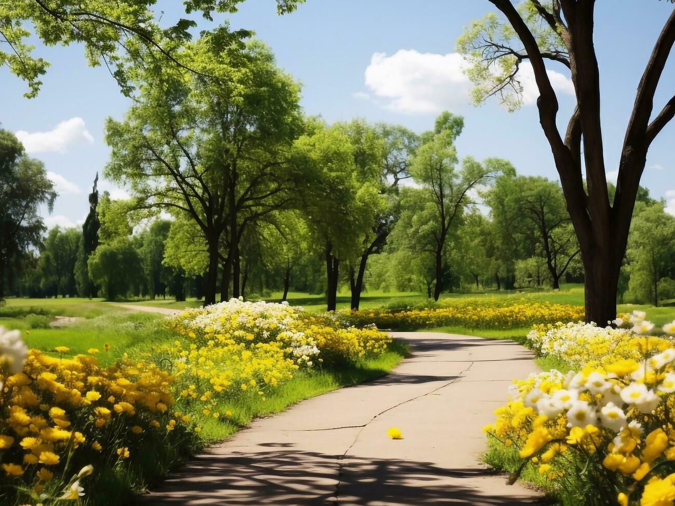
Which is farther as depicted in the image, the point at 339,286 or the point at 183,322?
the point at 339,286

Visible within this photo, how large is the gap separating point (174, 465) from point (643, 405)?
11.7 ft

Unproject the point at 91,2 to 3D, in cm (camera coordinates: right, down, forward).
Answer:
(-362, -370, 1076)

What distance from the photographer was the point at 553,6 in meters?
13.7

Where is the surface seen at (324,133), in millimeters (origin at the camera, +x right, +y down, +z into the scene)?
(-526, -4792, 28707)

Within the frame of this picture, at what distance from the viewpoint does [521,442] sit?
4517 mm

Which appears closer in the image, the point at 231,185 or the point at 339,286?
the point at 231,185

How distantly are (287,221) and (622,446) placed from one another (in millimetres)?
25720

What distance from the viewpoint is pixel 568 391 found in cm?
287

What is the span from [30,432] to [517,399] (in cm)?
290

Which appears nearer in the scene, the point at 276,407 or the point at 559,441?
the point at 559,441

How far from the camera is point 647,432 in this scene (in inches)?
143

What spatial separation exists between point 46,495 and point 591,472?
7.88ft

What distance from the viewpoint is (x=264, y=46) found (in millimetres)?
26090

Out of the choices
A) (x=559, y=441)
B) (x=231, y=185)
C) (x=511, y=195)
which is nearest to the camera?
(x=559, y=441)

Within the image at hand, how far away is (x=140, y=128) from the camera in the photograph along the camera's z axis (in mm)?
25017

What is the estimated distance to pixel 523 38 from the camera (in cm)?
1239

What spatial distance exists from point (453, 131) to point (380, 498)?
4115 centimetres

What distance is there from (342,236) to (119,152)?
8.22 meters

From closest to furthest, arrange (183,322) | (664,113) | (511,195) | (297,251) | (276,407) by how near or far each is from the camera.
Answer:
(276,407)
(664,113)
(183,322)
(297,251)
(511,195)

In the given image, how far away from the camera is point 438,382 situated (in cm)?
997

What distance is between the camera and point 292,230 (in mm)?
28822

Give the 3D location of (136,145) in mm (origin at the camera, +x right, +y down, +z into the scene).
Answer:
(-6894, -3700, 24932)
